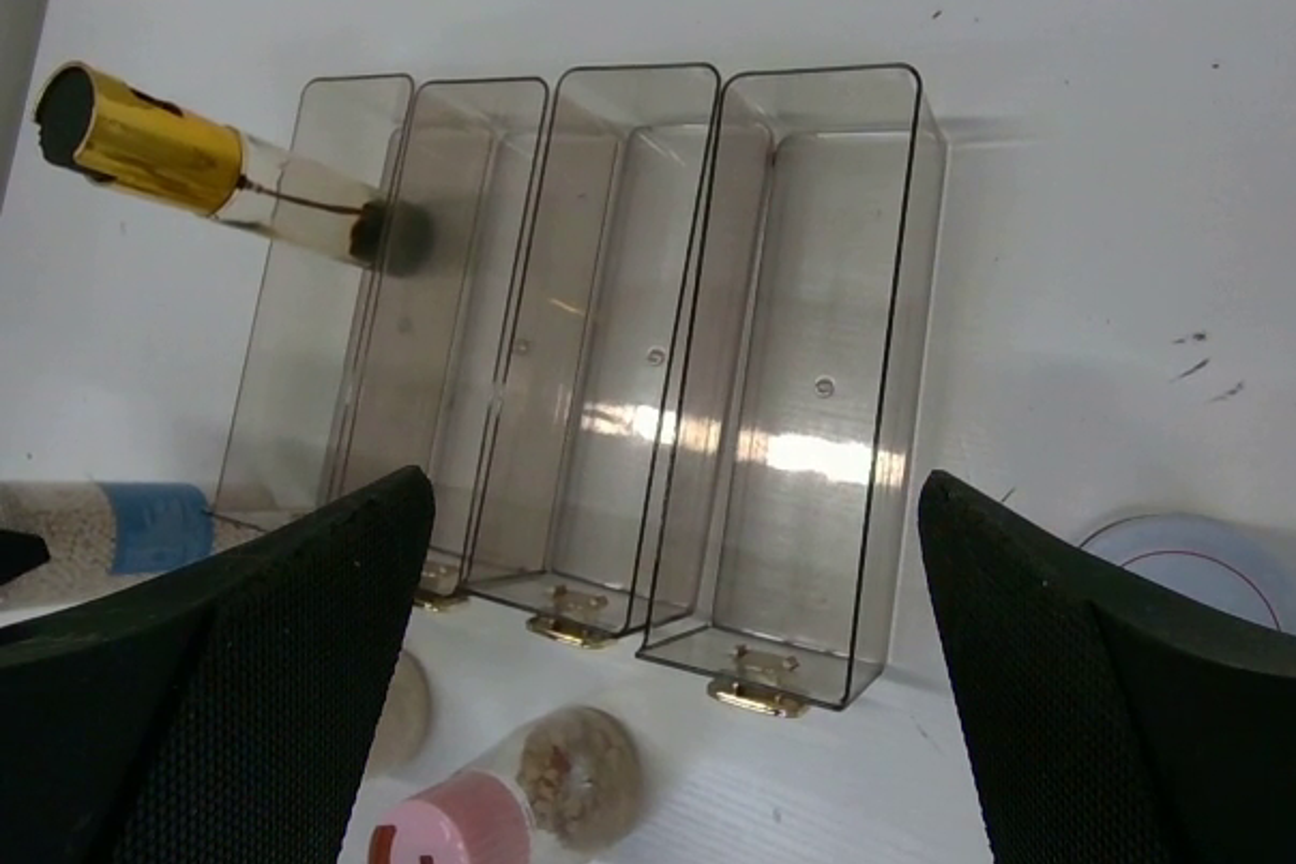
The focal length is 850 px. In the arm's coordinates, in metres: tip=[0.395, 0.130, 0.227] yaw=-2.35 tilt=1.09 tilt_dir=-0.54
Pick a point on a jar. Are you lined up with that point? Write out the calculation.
Jar: at (526, 813)
Where the gripper would land if it went straight down: (879, 503)
Error right in the picture ≈ -0.132 m
Error up in the picture ≈ -0.113 m
Picture right, in the arm's axes = (cos(yaw), sin(yaw)) = (cos(-2.35), sin(-2.35)) = (-0.703, -0.711)
Picture up, in the arm's axes = (-sin(yaw), cos(yaw)) = (0.711, -0.703)
Move = error right × picture right + error up × picture up = -0.132 × (-0.703, -0.711) + (-0.113) × (0.711, -0.703) = (0.012, 0.173) m
New position = tip + move = (0.395, 0.130) + (0.012, 0.173) = (0.407, 0.303) m
Distance to move = √(0.012² + 0.173²) = 0.173 m
Lined up (within 0.02 m)? 0.173 ≥ 0.02, so no
